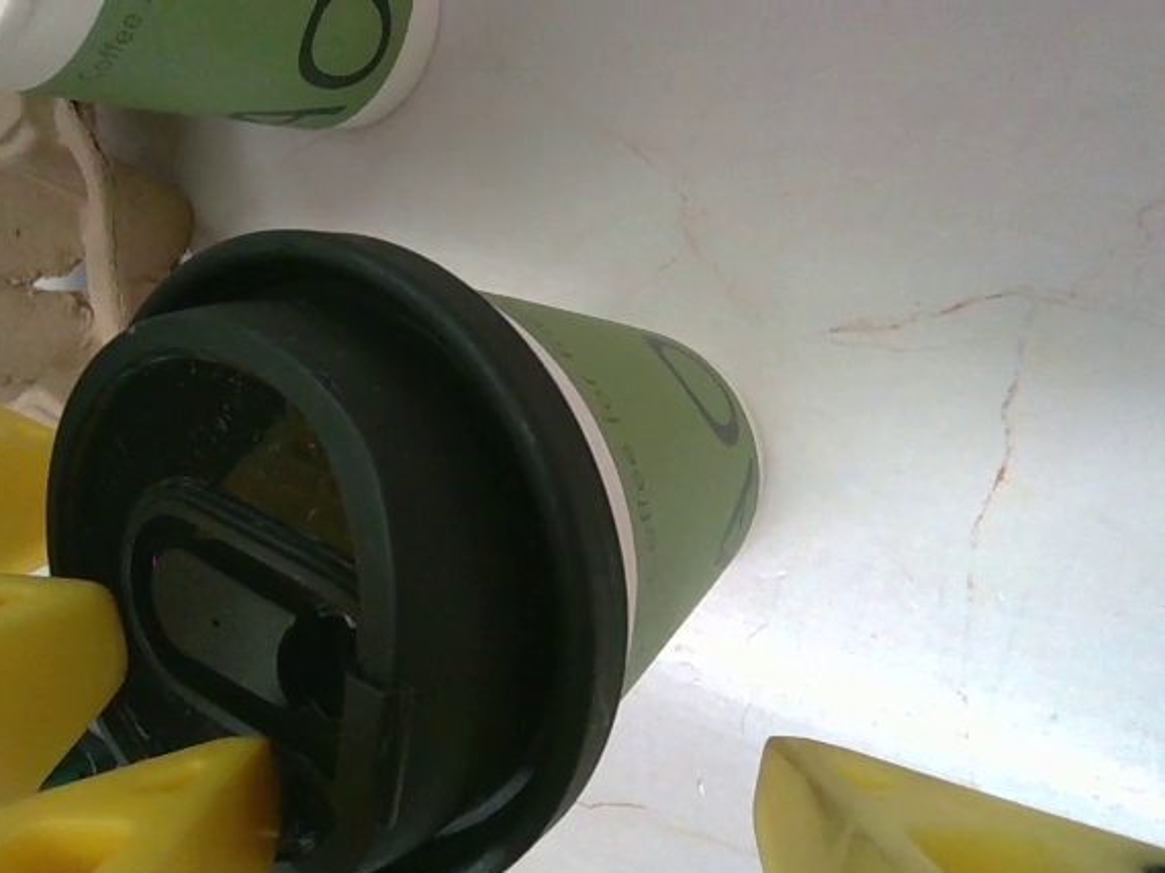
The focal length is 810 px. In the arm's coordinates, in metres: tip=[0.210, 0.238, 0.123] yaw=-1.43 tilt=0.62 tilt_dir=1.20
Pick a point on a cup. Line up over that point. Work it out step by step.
Cup: at (399, 516)
Going straight down, the gripper lands at: (518, 777)
Offset right in the image ~ -0.002 m
Offset up in the image ~ 0.034 m
Image right, in the arm's axes = (cos(yaw), sin(yaw)) = (cos(-1.43), sin(-1.43)) = (0.140, -0.990)
Image up, in the arm's axes = (-sin(yaw), cos(yaw)) = (0.990, 0.140)
Move = offset right * image right + offset up * image up = -0.002 * (0.140, -0.990) + 0.034 * (0.990, 0.140) = (0.033, 0.007) m
Target = tip + move = (0.210, 0.238) + (0.033, 0.007) = (0.243, 0.245) m
Length of the move = sqrt(0.033**2 + 0.007**2) = 0.034 m
Lined up to begin with (within 0.02 m)? 0.034 >= 0.02, so no
